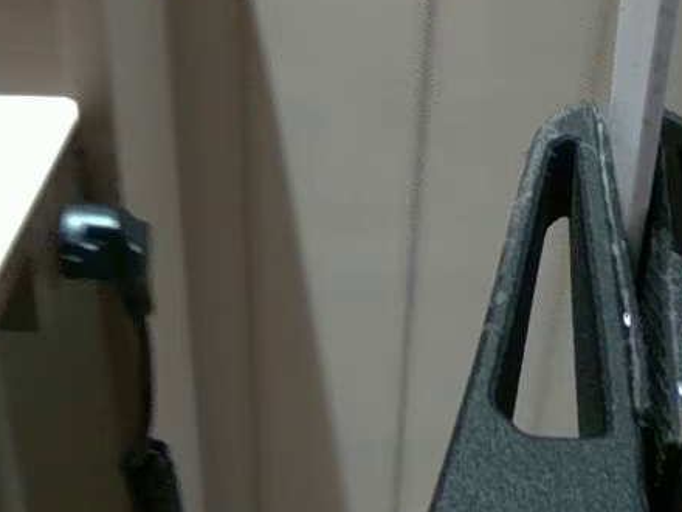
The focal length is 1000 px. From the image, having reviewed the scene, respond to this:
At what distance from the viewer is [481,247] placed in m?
0.751

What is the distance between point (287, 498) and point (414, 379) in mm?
177

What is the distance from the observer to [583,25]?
637 mm

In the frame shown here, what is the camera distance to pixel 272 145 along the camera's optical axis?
2.315 feet

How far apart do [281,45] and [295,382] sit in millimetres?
296

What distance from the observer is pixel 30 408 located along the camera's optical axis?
1.698ft

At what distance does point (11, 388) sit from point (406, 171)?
311mm

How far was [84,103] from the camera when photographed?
487 mm

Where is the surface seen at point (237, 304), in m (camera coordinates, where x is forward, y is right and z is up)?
(0.793, -0.073, -0.035)

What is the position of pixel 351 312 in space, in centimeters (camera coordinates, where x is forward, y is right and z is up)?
(79.3, 1.2, -4.3)

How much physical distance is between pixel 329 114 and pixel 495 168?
4.85 inches

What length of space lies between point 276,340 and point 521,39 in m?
0.313

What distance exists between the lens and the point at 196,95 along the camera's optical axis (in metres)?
0.686

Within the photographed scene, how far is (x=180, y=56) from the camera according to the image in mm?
669

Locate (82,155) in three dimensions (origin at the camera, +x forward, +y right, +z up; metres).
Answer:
(0.499, -0.118, 0.048)

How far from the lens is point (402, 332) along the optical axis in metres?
0.802

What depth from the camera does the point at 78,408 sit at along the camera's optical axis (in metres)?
0.551
